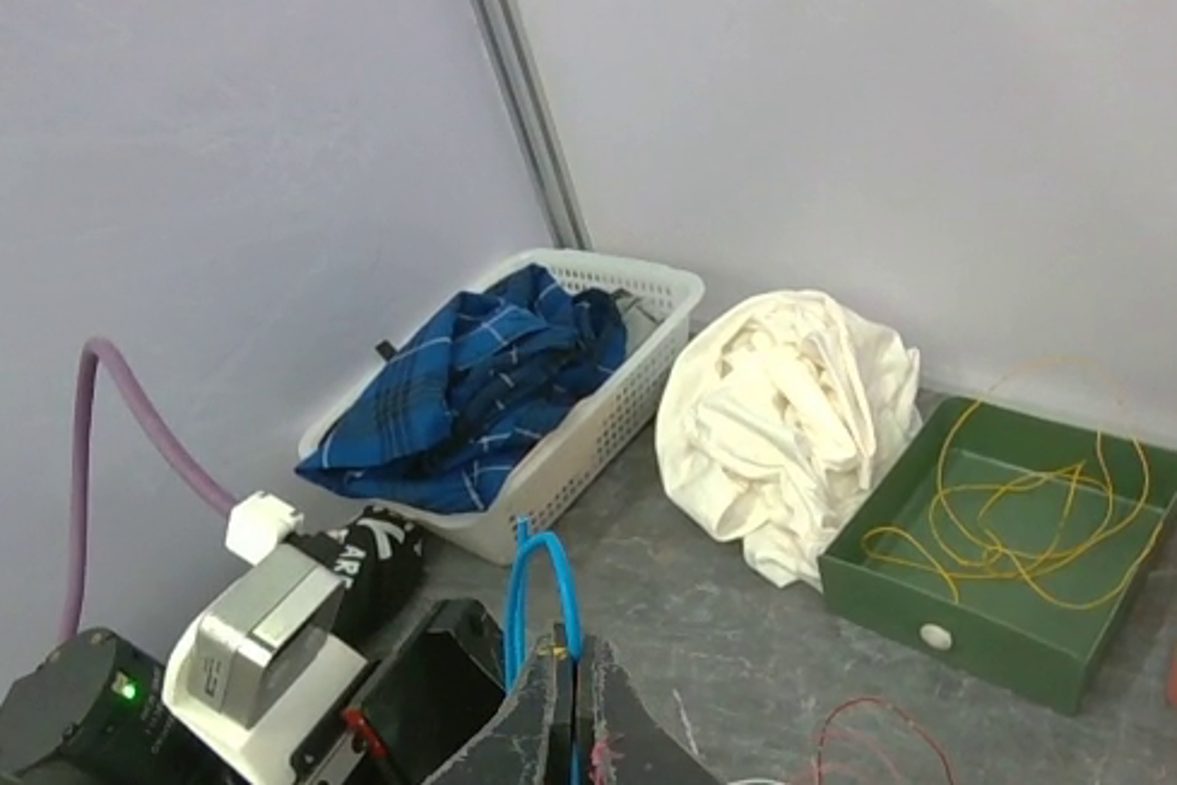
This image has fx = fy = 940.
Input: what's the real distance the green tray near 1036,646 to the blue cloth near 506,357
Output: 43.2 centimeters.
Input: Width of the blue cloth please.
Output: 12.8 centimeters.
